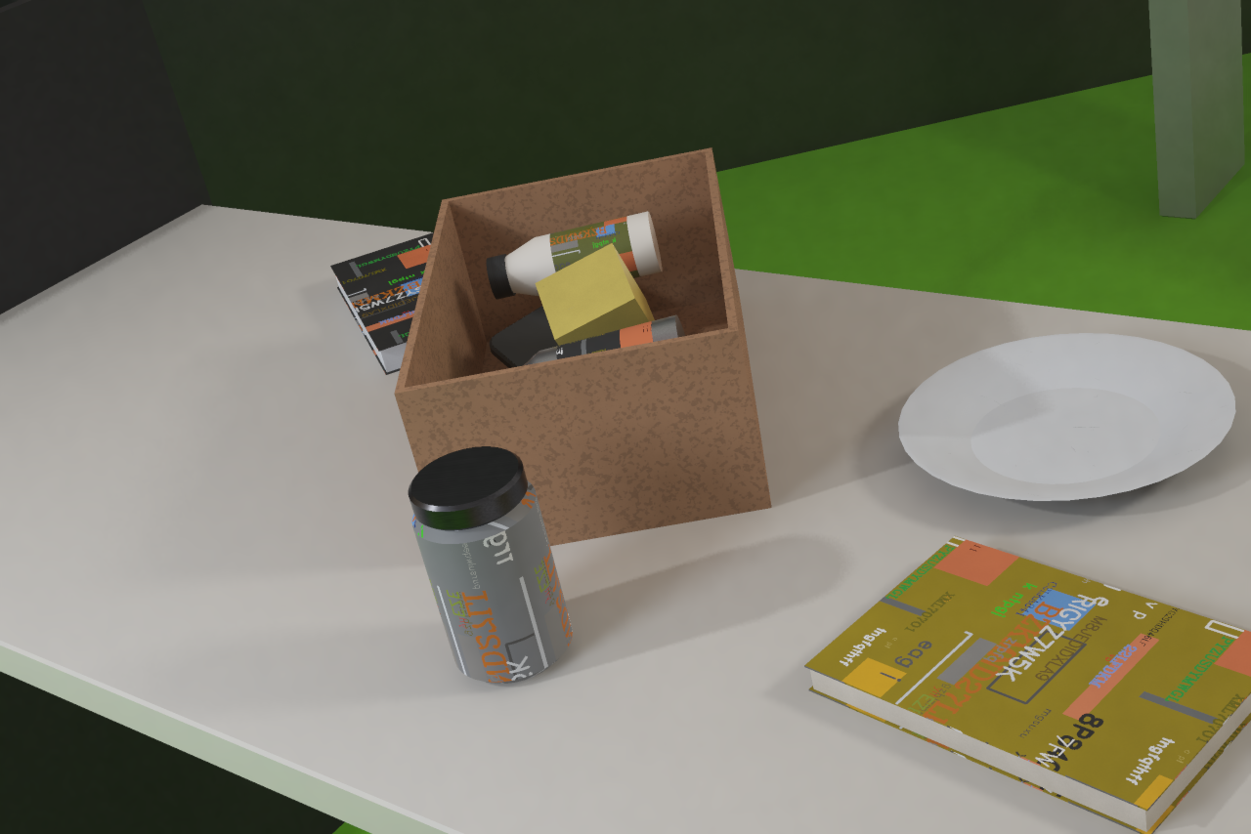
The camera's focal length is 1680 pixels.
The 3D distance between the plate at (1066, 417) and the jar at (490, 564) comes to 378 mm.
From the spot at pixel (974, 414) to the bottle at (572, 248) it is 300 mm.
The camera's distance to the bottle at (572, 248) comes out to 1149 mm.
